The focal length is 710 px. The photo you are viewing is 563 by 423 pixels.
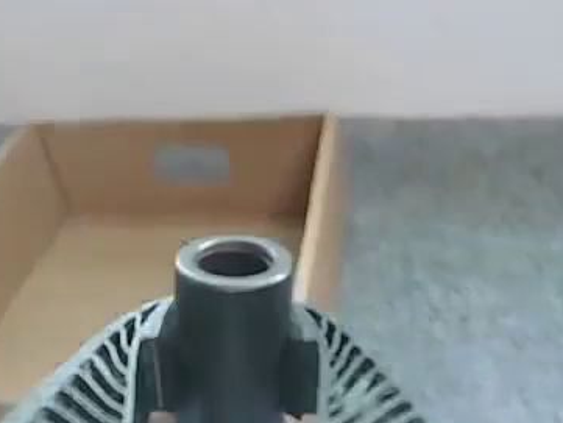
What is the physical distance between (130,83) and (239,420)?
1.475ft

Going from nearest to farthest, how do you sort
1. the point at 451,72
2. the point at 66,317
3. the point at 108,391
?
1. the point at 108,391
2. the point at 66,317
3. the point at 451,72

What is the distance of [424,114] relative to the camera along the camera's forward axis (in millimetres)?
511

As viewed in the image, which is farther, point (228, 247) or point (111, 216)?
point (111, 216)

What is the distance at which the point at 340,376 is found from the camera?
10.4cm

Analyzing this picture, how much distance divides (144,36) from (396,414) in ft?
1.49

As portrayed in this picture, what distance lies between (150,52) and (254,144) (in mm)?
142

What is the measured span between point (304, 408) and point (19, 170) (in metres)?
0.35

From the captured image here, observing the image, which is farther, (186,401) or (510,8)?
(510,8)

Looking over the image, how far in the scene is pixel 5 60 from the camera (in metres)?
0.54

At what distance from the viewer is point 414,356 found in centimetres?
34.4

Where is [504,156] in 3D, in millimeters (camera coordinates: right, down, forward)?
(149, -37, 473)

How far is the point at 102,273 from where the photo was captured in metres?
0.43

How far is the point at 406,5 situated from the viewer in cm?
46.4

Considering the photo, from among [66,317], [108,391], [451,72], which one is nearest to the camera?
[108,391]

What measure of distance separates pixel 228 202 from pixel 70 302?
11.1 cm

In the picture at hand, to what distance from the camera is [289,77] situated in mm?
509

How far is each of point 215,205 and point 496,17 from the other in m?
0.22

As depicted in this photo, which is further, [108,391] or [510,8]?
[510,8]

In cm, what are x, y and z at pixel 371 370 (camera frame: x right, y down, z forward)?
(1.3, 2.3, 10.4)

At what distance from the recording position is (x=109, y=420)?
95 mm

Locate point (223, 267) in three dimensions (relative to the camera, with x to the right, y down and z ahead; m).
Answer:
(-0.010, 0.009, 0.120)

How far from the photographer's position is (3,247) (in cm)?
40.7
